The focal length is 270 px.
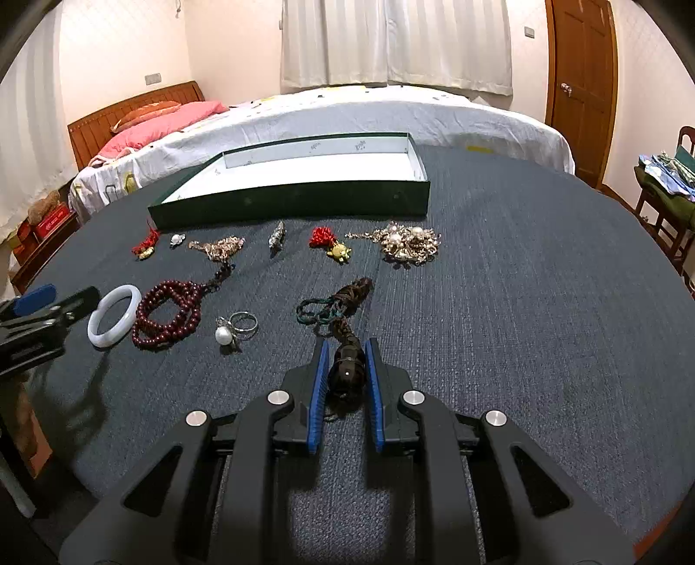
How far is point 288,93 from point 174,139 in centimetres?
139.7

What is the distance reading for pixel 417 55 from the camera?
1275 mm

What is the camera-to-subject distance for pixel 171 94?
137.6cm

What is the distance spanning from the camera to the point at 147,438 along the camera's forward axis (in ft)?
0.326

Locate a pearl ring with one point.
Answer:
(233, 330)

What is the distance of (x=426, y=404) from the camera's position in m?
0.070

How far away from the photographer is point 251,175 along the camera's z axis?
372mm

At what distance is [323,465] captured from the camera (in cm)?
9.7

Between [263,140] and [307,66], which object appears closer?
[263,140]

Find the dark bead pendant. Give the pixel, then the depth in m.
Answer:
(348, 370), 0.105 m

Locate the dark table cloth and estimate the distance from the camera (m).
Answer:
[521, 326], 0.140 m

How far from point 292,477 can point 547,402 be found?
0.133 meters

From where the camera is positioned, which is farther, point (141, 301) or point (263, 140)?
point (263, 140)

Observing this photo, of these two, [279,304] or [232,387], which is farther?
[279,304]

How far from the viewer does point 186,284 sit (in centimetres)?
18.4

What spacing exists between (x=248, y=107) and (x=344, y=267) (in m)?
1.595

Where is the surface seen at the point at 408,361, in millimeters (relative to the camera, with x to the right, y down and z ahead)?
(32, 42, 134)

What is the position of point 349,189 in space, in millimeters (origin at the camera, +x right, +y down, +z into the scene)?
(2, -80, 225)

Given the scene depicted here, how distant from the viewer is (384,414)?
6.9 cm

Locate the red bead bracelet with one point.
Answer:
[167,315]

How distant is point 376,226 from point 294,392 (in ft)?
0.578
